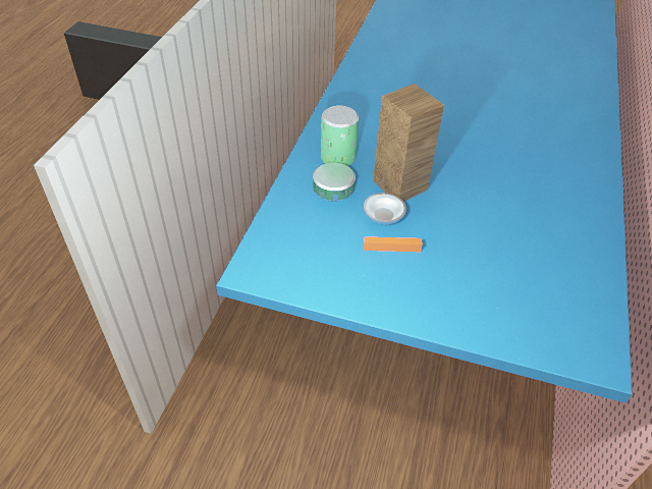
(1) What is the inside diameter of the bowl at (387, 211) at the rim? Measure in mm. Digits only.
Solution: 72
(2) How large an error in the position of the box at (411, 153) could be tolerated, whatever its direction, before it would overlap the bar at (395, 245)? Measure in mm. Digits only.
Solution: 110
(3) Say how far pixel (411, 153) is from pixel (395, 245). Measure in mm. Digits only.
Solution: 172
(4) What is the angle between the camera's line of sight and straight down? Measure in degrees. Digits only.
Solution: 43
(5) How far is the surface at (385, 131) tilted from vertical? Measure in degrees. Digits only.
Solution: 0
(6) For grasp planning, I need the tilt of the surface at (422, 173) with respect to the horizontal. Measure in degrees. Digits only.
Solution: 90
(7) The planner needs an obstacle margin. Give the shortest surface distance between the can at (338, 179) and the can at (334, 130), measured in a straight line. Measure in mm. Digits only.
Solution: 17
